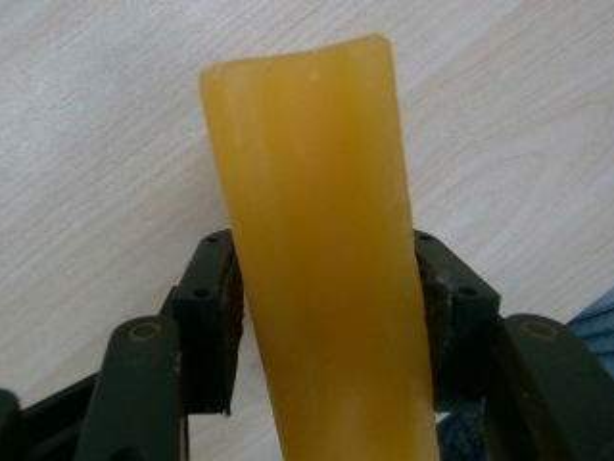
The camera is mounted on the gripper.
Operator: How much greater is the camera distance to point (267, 408) than to point (215, 388)? A rough figure will do. Spell it out.
Robot: Seven centimetres.
Operator: In terms of distance to the camera, which is greater: point (430, 294) or point (169, 146)?
Robot: Point (169, 146).
Operator: Give me the direct distance from point (336, 254) to point (160, 33). A rough figure will do. Spell it out.
Robot: Nine centimetres.
Operator: Which is farther out, point (160, 33) or point (355, 164)?
Robot: Point (160, 33).
Operator: the depth at point (336, 254)? A rough figure will do. Spell it out.
Robot: Seven centimetres.
